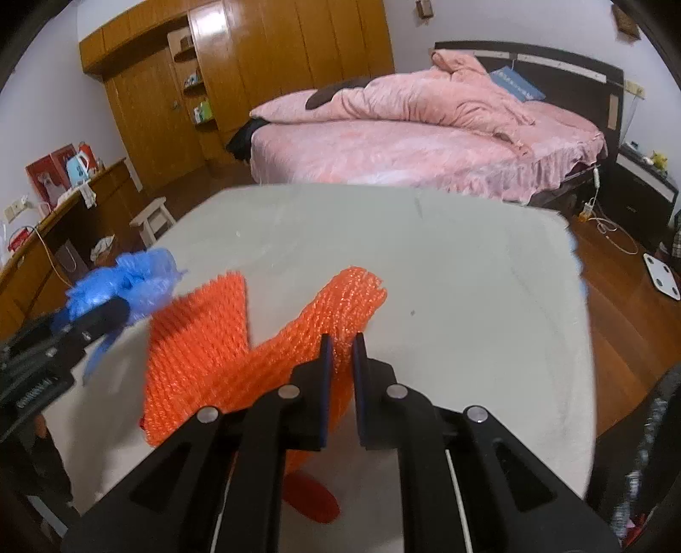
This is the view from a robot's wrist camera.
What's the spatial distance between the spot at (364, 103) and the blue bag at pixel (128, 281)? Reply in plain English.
Approximately 103.8 centimeters.
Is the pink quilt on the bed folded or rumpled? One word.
Rumpled
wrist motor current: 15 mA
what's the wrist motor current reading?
15 mA
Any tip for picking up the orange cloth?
Pinch a raised fold, lift slowly
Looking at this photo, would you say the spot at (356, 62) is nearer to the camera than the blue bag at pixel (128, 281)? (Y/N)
N
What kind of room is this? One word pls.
Bedroom
